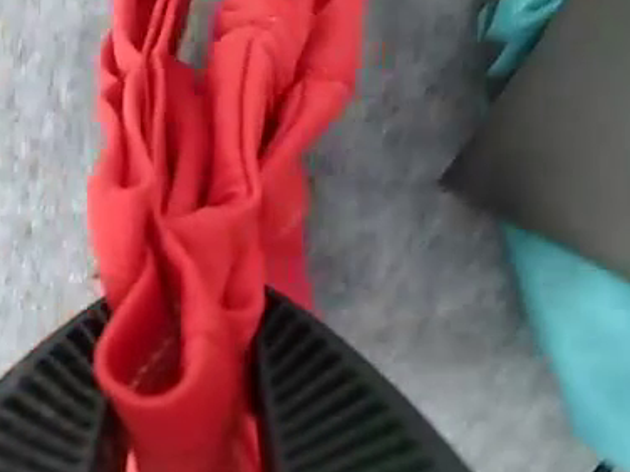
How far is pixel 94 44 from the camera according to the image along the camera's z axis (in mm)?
241

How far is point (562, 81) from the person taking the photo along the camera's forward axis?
0.627 ft

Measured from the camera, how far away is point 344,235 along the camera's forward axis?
0.818 ft

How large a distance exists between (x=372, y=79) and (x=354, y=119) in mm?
14

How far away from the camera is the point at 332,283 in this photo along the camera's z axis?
256 mm

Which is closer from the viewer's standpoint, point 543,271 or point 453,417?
point 543,271

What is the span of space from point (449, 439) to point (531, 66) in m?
0.13

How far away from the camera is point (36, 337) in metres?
0.29

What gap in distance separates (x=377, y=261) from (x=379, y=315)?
0.062 ft

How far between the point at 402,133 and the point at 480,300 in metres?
0.06

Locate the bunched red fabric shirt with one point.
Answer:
[198, 169]

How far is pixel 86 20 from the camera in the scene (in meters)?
0.24

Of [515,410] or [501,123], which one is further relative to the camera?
[515,410]

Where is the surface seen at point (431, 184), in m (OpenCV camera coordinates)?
(0.036, -0.016, 0.239)

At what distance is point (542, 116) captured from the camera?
19.4 centimetres

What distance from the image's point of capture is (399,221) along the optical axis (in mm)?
245

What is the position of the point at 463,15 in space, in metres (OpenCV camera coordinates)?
(0.042, -0.063, 0.221)
